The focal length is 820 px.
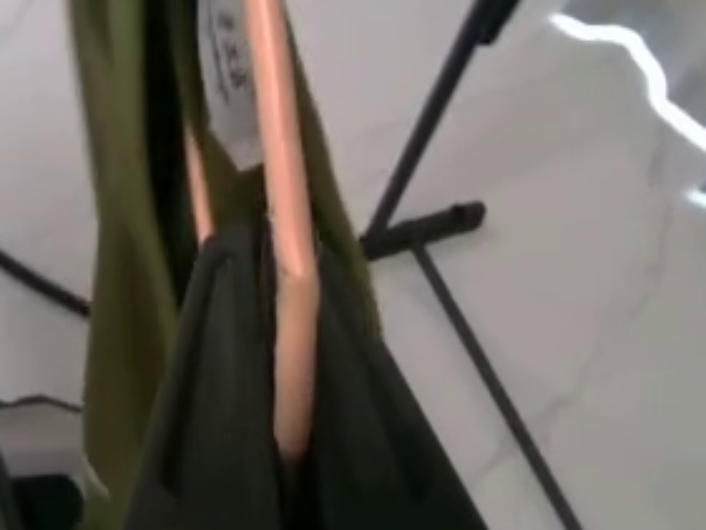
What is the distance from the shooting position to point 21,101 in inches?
48.47

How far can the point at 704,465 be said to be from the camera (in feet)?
4.017

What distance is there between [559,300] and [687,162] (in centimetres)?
37.9

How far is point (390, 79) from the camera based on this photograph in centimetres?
144.4

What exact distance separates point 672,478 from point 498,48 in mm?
775

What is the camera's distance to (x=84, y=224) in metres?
1.162

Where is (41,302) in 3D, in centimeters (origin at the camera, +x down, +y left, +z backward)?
(5.3, 43.9, -108.7)

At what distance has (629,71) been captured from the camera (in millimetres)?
1562

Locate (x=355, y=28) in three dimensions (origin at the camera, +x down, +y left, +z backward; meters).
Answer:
(-0.423, 0.002, -1.482)

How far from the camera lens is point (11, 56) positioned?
4.151ft

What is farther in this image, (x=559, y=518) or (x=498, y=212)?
(x=498, y=212)

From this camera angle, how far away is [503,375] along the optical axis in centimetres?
122.2

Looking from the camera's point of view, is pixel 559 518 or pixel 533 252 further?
pixel 533 252

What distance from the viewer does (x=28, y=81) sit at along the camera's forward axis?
1251 millimetres

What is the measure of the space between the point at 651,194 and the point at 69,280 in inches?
37.38

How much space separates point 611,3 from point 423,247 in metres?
0.620

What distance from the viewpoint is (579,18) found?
158.7cm

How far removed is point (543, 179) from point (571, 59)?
281 mm

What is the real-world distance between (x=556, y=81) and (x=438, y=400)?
0.661 metres

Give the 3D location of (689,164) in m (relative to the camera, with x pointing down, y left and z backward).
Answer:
(-0.168, -0.549, -1.483)
